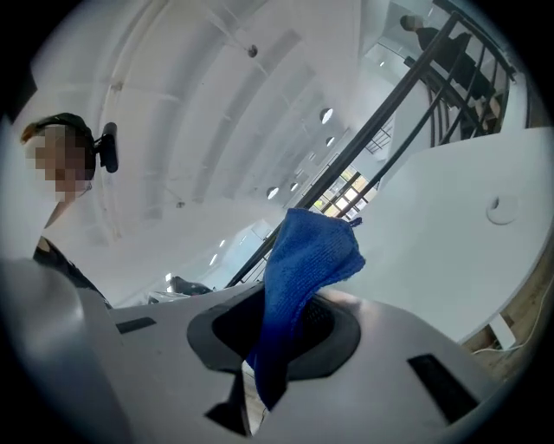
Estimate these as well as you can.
(1) Let me know the depth of the point at (168, 135).
Solution: approx. 5.8 feet
(2) Find the distance between the blue cloth seen at (307, 252) and the camera.
Solution: approx. 0.3 feet
(3) closer to camera: the point at (314, 240) or the point at (273, 136)?
Solution: the point at (314, 240)
